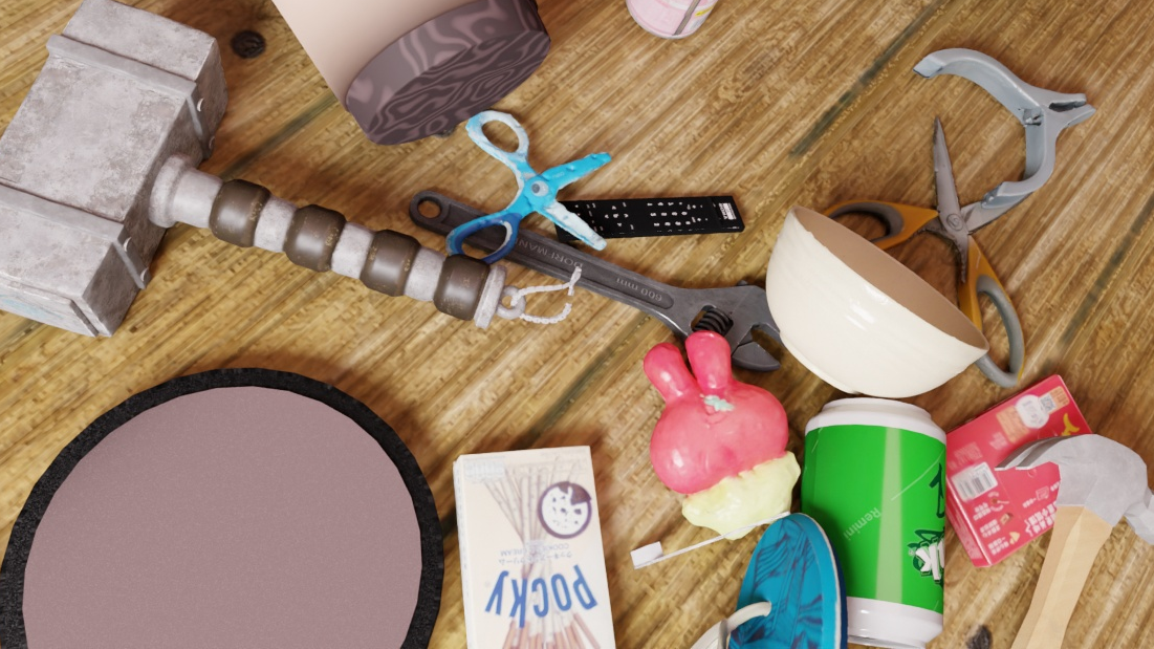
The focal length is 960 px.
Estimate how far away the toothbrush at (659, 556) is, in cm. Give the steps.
Edge pixels: (631, 560), (787, 511)
True span across the view ≈ 8.7 cm
Span in pixels = sqrt((787 - 631)^2 + (560 - 511)^2) = 164 px
Depth = focal length * true span / span in pixels = 960 * 8.7 / 164 = 50.9 cm
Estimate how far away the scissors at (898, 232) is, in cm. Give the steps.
Edge pixels: (855, 201), (1010, 389)
True span across the view ≈ 18.5 cm
Span in pixels = sqrt((1010 - 855)^2 + (389 - 201)^2) = 244 px
Depth = focal length * true span / span in pixels = 960 * 18.5 / 244 = 72.8 cm
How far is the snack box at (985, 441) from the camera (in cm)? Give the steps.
Edge pixels: (946, 513), (1090, 431)
True span across the view ≈ 11.7 cm
Span in pixels = sqrt((1090 - 946)^2 + (513 - 431)^2) = 166 px
Depth = focal length * true span / span in pixels = 960 * 11.7 / 166 = 67.7 cm
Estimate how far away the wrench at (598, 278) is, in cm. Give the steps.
Edge pixels: (410, 199), (777, 361)
True span across the view ≈ 26.7 cm
Span in pixels = sqrt((777 - 410)^2 + (361 - 199)^2) = 401 px
Depth = focal length * true span / span in pixels = 960 * 26.7 / 401 = 63.9 cm
